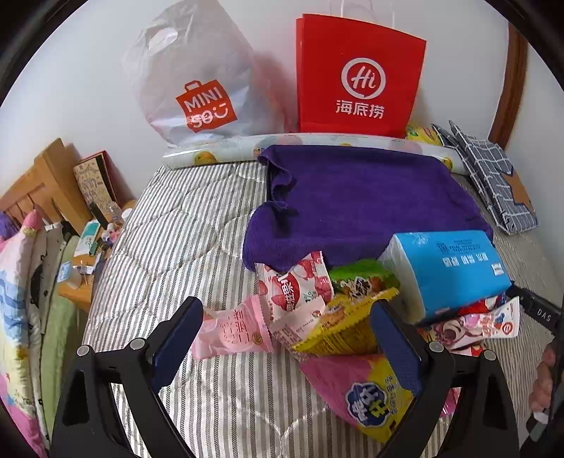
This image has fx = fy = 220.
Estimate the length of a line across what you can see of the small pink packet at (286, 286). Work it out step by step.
Physical size: about 6.8 cm
Endpoints: (259, 294), (328, 276)
Size in pixels = sqrt((328 - 259)^2 + (294 - 276)^2) = 71 px
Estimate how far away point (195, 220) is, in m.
0.281
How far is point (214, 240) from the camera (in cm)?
25.9
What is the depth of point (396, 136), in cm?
37.3
